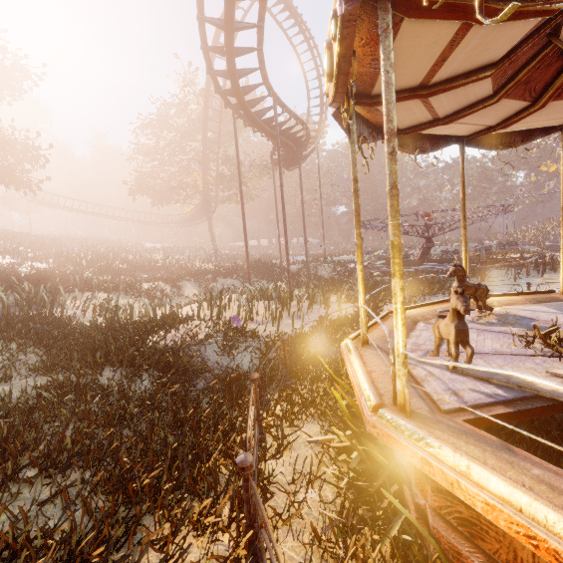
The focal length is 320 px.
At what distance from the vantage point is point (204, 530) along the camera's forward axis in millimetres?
3431

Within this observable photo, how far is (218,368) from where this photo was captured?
26.2ft

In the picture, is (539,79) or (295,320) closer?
(539,79)

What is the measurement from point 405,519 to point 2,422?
5333mm

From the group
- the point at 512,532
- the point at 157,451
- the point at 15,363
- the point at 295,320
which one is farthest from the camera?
the point at 295,320

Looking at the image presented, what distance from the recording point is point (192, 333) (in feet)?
28.5

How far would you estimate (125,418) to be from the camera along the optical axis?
5504mm

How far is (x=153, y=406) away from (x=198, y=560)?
3.28 metres

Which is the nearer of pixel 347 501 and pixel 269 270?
pixel 347 501

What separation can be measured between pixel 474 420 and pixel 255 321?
29.3 ft

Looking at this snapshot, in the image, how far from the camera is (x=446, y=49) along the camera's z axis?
3280mm

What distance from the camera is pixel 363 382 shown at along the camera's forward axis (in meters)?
3.41

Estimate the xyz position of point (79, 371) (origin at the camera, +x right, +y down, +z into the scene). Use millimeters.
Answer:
(-4143, 1832, 6329)

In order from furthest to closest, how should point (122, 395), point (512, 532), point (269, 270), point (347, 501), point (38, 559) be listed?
point (269, 270), point (122, 395), point (347, 501), point (38, 559), point (512, 532)

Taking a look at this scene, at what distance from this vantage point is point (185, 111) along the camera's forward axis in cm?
3213

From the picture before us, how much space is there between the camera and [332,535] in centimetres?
362

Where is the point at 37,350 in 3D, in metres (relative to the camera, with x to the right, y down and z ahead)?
(-6.71, 1.88, 8.44)

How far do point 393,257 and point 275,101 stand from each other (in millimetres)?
14135

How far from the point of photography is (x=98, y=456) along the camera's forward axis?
446cm

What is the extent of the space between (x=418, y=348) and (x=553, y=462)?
2197mm

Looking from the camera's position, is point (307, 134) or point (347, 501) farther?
point (307, 134)

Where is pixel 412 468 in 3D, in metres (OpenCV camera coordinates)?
(1.26, 1.82, 3.16)

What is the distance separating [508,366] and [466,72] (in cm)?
351
